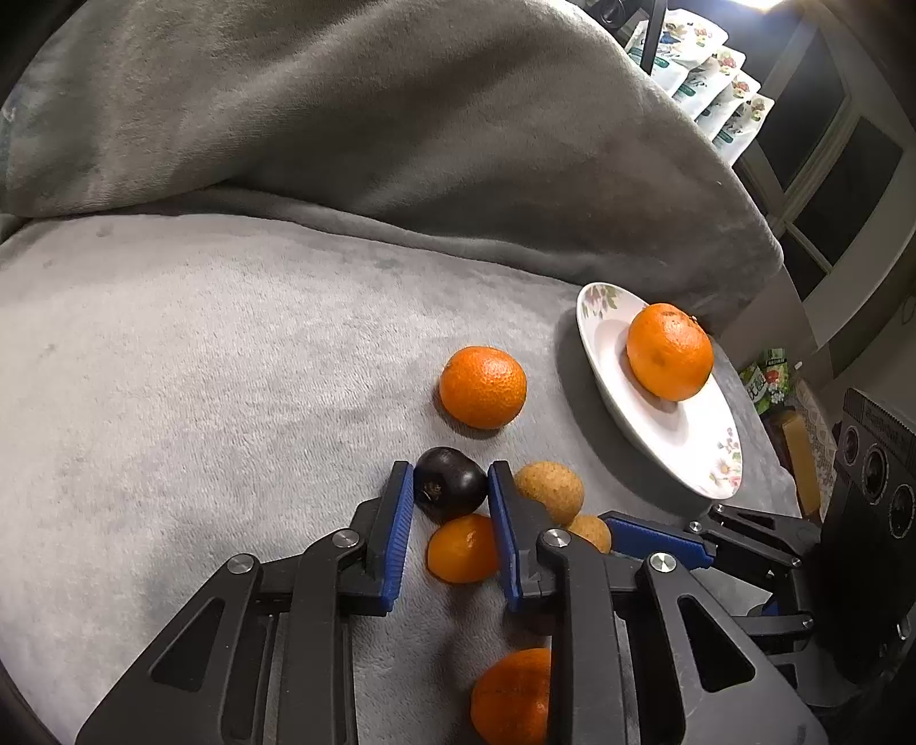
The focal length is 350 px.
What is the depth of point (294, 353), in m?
0.14
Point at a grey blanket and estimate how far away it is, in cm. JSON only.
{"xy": [201, 344], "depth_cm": 11.8}
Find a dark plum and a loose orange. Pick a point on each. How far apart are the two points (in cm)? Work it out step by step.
Dark plum: at (450, 485), depth ≈ 11.3 cm
Loose orange: at (482, 387), depth ≈ 13.5 cm
Offset in the image plane ≈ 3.4 cm
Depth offset = 13.5 - 11.3 = 2.2 cm
Distance = √(offset in the image plane² + depth offset²) = √(3.4² + 2.2²) = 4.0 cm
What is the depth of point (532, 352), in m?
0.20
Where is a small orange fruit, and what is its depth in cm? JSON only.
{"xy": [461, 548], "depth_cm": 10.4}
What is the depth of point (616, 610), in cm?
6.6
